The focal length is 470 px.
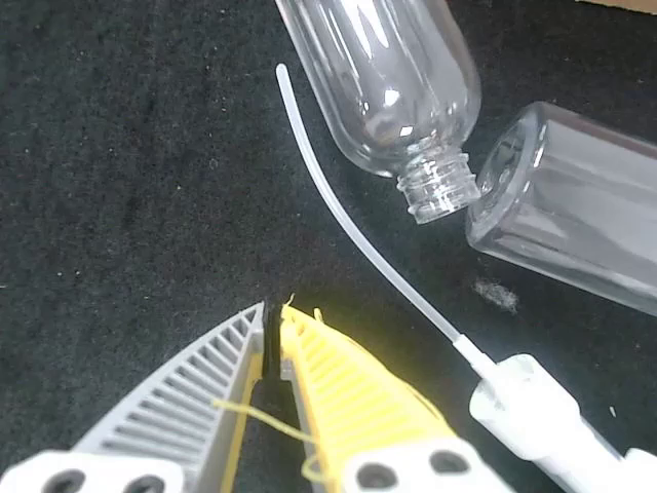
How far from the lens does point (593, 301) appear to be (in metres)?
0.15

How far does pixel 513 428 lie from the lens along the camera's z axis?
0.13m

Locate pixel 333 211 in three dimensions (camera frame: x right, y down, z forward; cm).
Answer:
(0.6, -1.0, 15.5)

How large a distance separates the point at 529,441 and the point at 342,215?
3.35 inches

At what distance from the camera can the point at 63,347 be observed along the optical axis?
0.490 ft

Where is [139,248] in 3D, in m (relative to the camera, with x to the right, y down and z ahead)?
(-0.057, 0.002, 0.151)

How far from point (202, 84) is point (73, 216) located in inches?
2.42

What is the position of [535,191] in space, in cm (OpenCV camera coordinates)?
(5.7, -1.3, 12.3)

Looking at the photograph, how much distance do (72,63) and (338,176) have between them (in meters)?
0.10

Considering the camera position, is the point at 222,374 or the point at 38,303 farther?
the point at 38,303

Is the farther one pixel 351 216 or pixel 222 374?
pixel 351 216

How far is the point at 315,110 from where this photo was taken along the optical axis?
0.524ft

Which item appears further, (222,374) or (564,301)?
(564,301)

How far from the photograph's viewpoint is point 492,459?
0.475ft

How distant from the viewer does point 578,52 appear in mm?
165

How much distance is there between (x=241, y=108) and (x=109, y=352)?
0.09 metres

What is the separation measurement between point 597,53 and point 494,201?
80 mm

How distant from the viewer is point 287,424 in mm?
147

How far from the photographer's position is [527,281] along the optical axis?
0.15 meters

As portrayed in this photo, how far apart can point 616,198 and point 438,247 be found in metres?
0.05

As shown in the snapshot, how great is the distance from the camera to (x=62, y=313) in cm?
15.1
